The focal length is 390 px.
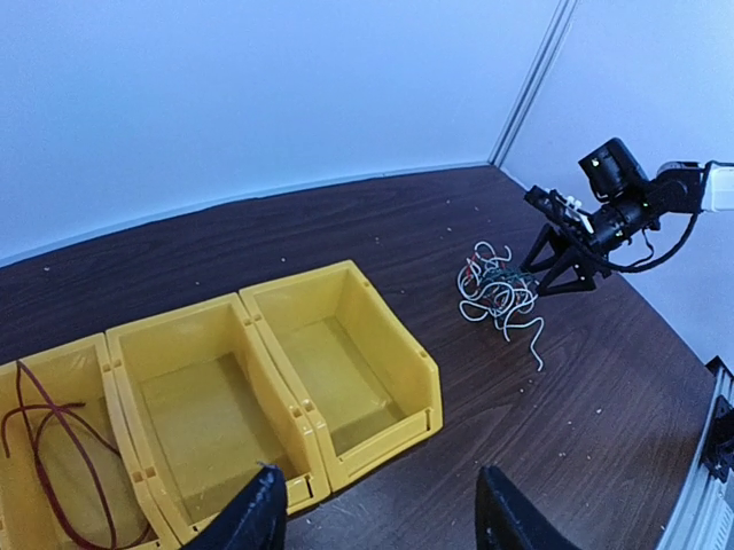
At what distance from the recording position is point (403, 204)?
0.632 meters

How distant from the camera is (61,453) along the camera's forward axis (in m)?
0.236

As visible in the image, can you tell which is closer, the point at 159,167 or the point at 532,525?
the point at 532,525

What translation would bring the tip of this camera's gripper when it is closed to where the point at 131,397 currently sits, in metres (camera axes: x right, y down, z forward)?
(-0.174, 0.025, 0.134)

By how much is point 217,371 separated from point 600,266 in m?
0.459

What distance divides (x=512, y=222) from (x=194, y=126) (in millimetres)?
563

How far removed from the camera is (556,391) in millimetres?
438

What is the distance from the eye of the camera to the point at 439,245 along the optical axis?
57.9cm

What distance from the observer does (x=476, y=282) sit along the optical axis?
1.747 ft

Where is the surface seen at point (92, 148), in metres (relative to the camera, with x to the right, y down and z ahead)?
(-0.346, -0.168, 0.361)

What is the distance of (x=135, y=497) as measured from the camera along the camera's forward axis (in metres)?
0.238

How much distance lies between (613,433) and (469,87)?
0.658 m

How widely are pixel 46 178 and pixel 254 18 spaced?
1.056ft

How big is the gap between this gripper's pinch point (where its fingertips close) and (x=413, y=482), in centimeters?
26.1

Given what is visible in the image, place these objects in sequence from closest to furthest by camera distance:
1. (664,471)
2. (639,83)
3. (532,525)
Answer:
(532,525)
(664,471)
(639,83)

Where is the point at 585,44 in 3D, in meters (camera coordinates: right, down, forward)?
(0.452, -0.525, 0.640)

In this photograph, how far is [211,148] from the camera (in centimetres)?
47.5

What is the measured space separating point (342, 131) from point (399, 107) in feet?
0.387

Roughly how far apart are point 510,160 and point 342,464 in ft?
2.785

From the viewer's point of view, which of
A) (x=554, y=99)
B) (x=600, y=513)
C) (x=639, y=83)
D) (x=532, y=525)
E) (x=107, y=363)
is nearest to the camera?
(x=532, y=525)

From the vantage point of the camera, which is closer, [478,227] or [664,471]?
[664,471]

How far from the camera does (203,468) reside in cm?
27.7

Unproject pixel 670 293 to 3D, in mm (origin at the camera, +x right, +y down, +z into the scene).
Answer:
(623, 16, 658)

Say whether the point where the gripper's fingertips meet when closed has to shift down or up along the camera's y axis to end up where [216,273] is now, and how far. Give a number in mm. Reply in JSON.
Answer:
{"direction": "up", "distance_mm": 68}

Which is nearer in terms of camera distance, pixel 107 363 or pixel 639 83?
pixel 107 363

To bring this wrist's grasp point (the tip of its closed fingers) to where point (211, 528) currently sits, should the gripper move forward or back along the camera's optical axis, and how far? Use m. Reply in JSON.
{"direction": "back", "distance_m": 0.032}

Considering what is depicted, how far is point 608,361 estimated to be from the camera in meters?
0.501
